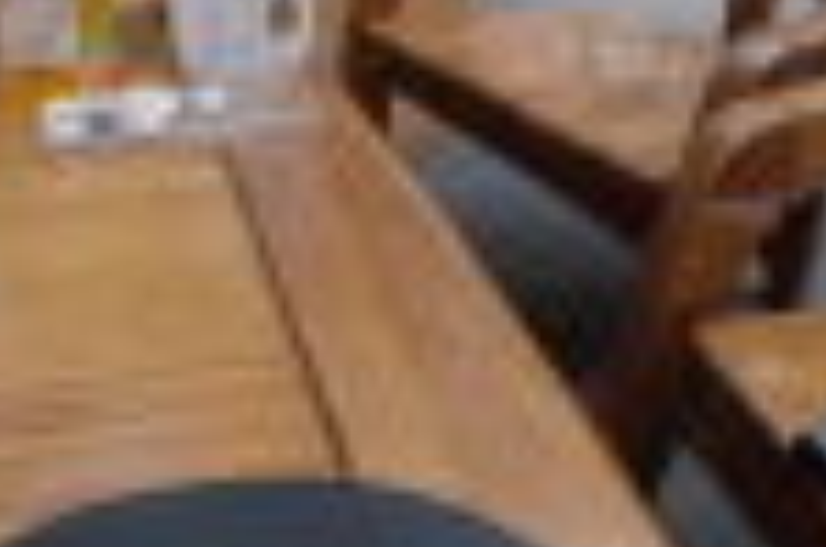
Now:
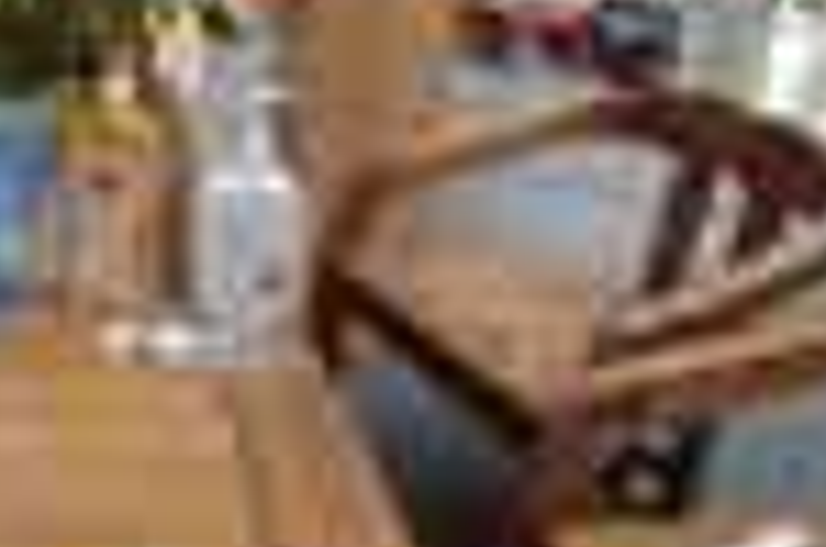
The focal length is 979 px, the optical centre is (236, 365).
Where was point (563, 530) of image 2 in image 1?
[709, 328]
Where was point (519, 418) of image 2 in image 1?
[622, 189]
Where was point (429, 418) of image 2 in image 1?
[505, 202]
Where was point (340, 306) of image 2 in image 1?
[379, 83]
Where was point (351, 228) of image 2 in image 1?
out of view
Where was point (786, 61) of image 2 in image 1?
out of view
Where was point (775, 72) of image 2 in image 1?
out of view
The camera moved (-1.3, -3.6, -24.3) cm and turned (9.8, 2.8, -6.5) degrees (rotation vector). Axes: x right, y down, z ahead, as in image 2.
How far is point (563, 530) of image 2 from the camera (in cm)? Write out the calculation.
Match in image 1: (709, 328)
Lens distortion: too large to triangulate
Depth ≈ 88.5 cm
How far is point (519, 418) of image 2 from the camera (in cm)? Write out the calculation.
Match in image 1: (622, 189)
Lens distortion: too large to triangulate
Depth ≈ 110.7 cm
